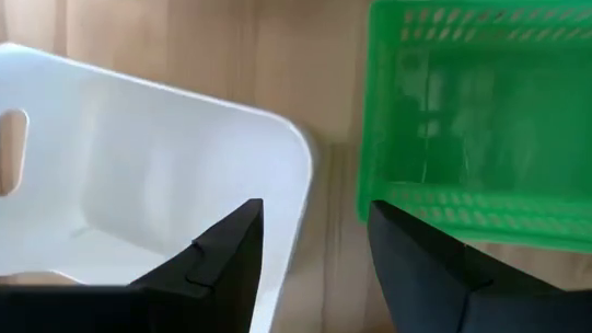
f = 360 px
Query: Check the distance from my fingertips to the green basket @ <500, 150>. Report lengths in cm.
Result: My estimate: 16.0 cm.
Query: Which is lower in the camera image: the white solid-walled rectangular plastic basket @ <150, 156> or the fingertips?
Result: The fingertips are lower in the camera image.
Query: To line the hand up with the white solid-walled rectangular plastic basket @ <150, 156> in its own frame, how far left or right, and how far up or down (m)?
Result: Shift 0.117 m to the left and 0.037 m down.
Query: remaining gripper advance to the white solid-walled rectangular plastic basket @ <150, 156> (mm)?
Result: About 156 mm along the axis.
